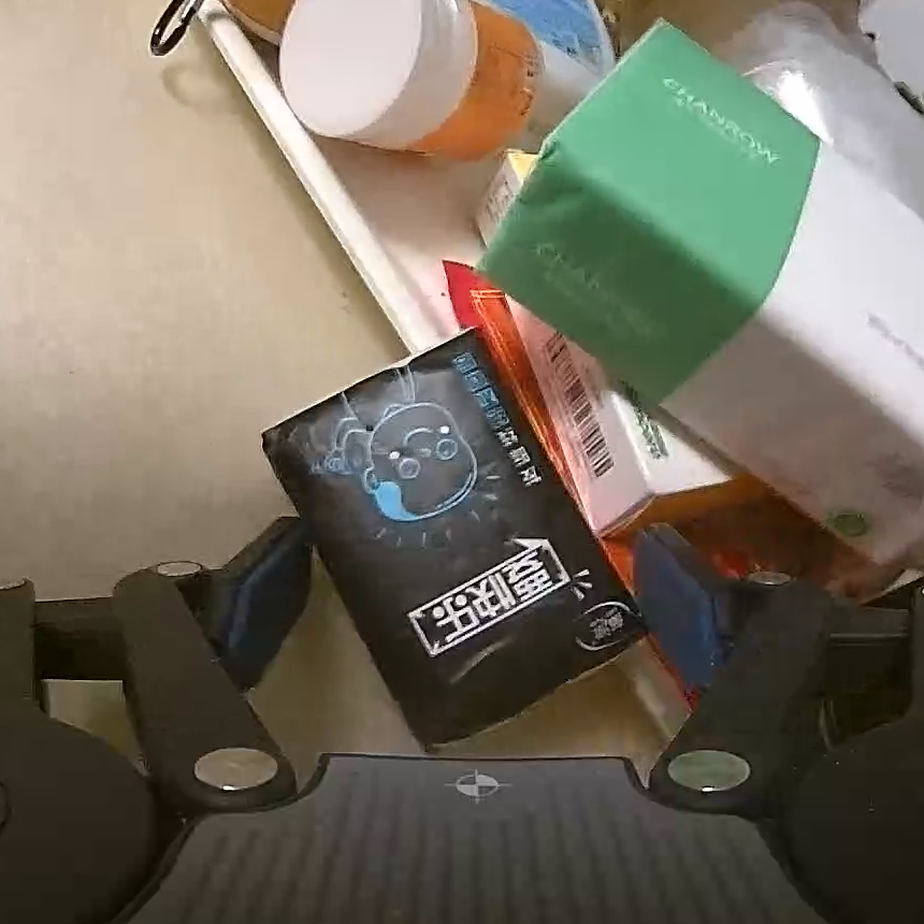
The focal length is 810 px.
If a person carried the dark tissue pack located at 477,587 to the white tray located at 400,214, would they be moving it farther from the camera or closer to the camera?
farther
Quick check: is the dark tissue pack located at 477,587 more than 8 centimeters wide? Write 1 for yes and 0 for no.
0
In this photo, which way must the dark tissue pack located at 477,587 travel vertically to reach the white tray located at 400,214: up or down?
up
